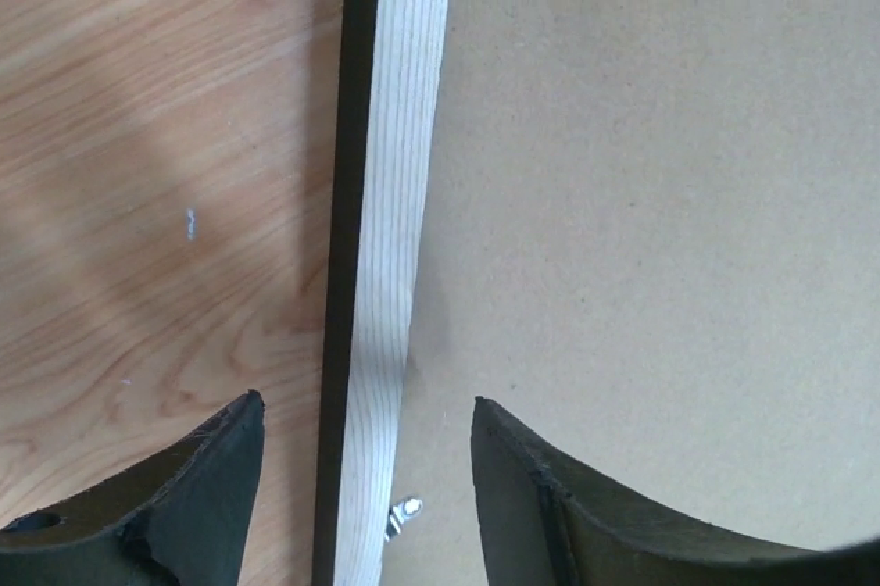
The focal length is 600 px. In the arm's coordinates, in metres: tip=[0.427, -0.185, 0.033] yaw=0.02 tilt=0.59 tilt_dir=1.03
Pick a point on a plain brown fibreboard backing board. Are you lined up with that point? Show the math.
Plain brown fibreboard backing board: pixel (684, 274)
Where the gripper would land: (344, 380)
Gap right in the image ≈ 0.122 m
Gap up in the image ≈ 0.018 m
Image right, in the arm's axes = (cos(yaw), sin(yaw)) = (cos(0.02), sin(0.02)) = (1.000, 0.020)
Image up, in the arm's axes = (-sin(yaw), cos(yaw)) = (-0.020, 1.000)
Move = gap right × image right + gap up × image up = 0.122 × (1.000, 0.020) + 0.018 × (-0.020, 1.000) = (0.122, 0.020) m
Target = tip + move = (0.427, -0.185) + (0.122, 0.020) = (0.549, -0.165) m
Length of the move = √(0.122² + 0.020²) = 0.124 m
Lined up (within 0.02 m)? 0.124 ≥ 0.02, so no
